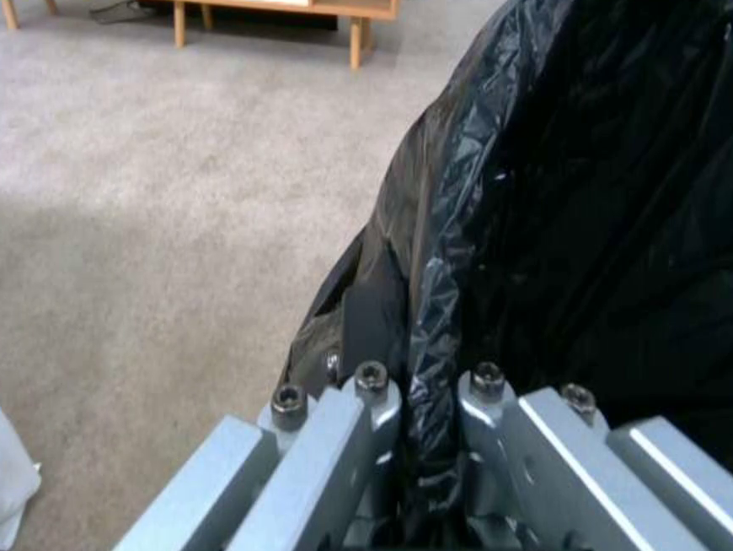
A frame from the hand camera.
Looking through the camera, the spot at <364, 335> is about 0.114 m away.
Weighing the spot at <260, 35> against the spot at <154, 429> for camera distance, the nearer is the spot at <154, 429>.
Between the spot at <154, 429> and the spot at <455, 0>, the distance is 2.065 m.
